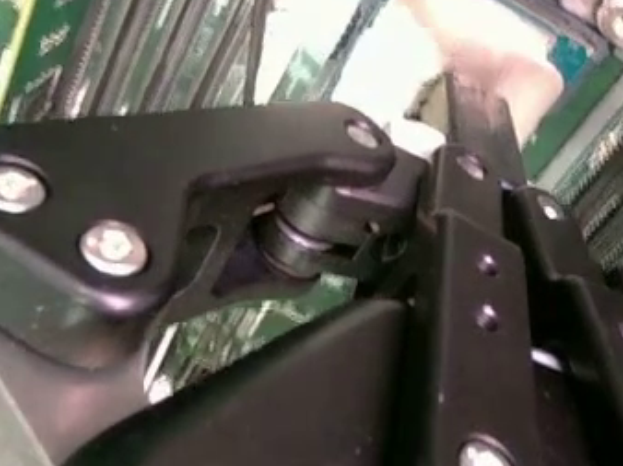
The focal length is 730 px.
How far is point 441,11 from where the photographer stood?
0.15 meters

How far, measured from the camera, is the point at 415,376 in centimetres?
7.3

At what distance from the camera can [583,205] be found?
175mm

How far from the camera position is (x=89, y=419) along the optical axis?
7.0 cm

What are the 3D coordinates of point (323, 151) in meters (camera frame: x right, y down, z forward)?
(0.002, -0.011, 0.103)

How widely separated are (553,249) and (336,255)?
33 millimetres

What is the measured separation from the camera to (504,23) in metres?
0.15

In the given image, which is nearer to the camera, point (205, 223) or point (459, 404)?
point (459, 404)

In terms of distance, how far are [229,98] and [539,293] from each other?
0.10 metres

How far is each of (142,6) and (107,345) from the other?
4.24 inches

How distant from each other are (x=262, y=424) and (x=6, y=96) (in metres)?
0.11

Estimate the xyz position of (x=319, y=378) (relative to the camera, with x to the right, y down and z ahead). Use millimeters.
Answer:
(1, 14, 74)

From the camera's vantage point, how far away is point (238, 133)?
0.10 m

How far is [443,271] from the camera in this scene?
86 millimetres

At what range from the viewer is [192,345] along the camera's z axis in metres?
0.23

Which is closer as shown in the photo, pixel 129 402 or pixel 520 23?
pixel 129 402

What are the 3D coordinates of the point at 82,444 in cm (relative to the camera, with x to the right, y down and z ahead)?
(-1.9, 1.8, 6.7)

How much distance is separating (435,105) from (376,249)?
0.05 metres

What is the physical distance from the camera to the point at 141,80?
6.76 inches

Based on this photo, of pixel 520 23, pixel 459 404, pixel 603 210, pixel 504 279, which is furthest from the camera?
pixel 603 210

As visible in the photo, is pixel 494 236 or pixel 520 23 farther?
pixel 520 23

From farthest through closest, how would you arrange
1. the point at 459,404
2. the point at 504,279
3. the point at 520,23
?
the point at 520,23
the point at 504,279
the point at 459,404

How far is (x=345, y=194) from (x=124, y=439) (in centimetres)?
5.3
